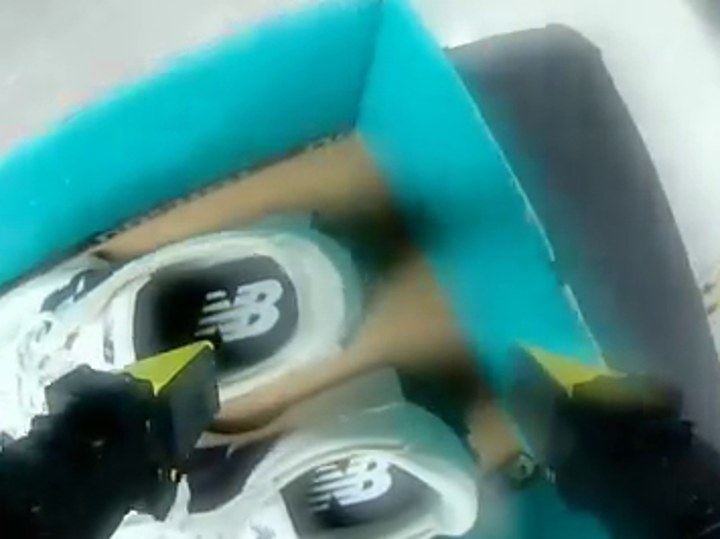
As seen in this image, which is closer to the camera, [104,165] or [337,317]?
[104,165]

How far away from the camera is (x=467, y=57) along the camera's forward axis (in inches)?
11.72

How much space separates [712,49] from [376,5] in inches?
83.15

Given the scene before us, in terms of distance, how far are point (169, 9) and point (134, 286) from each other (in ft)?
4.005

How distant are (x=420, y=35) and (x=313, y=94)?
7.7 cm

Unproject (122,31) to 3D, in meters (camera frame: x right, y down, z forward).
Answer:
(-0.741, -0.690, 1.013)

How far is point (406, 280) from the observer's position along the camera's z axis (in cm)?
28.2

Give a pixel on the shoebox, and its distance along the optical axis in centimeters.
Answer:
(424,138), 18.6 centimeters

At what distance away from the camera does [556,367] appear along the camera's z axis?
94 mm

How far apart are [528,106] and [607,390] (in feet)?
0.926

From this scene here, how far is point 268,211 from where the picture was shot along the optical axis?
27.2cm

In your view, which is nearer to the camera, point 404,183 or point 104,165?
point 104,165

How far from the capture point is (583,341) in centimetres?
14.1

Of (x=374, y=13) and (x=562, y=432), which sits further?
(x=374, y=13)

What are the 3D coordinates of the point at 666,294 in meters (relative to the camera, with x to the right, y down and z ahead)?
(0.272, 0.035, 0.314)

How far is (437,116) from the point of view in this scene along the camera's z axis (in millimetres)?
163

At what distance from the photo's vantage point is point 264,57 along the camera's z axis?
5.81 inches

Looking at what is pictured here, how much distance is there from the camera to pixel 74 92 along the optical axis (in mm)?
998
